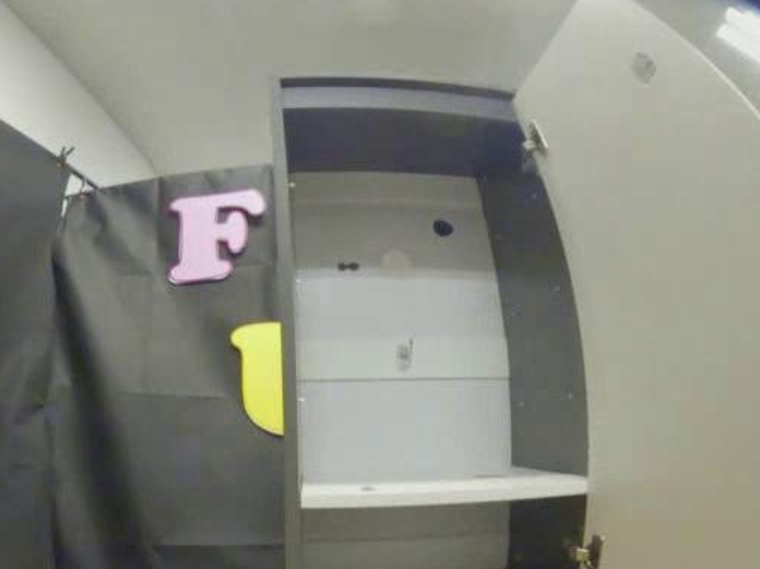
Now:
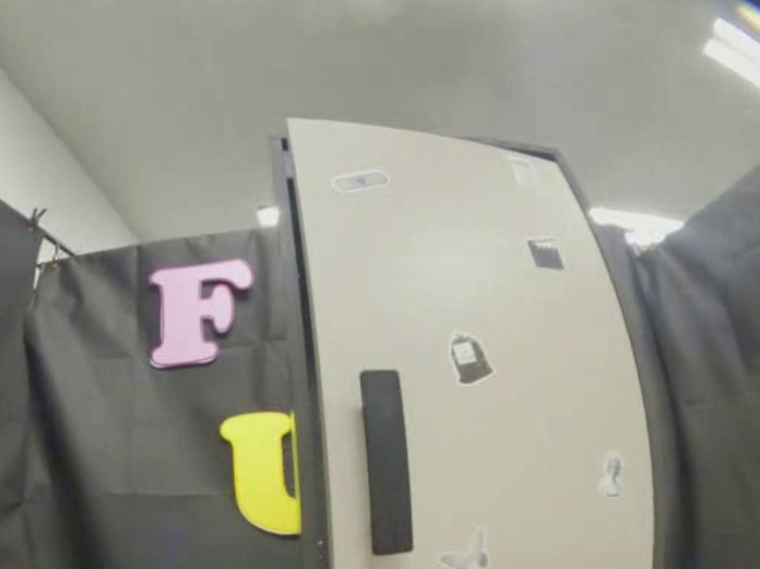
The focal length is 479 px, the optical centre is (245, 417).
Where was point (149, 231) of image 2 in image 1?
[168, 166]
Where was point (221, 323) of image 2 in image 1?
[235, 245]
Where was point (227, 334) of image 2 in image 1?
[240, 254]
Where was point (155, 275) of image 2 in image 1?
[175, 203]
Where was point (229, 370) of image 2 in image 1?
[241, 285]
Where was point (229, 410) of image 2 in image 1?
[239, 321]
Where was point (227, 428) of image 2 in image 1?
[237, 337]
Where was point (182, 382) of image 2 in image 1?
[197, 296]
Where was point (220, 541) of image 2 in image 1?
[225, 439]
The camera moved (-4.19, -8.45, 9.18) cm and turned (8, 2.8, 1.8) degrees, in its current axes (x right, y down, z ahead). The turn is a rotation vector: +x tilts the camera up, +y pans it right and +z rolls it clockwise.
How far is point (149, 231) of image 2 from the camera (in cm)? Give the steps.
Same point in image 1: (168, 166)
Lens distortion: too large to triangulate
Depth ≈ 308.6 cm
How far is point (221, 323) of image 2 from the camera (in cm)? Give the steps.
Same point in image 1: (235, 245)
Lens distortion: too large to triangulate
Depth ≈ 121.2 cm
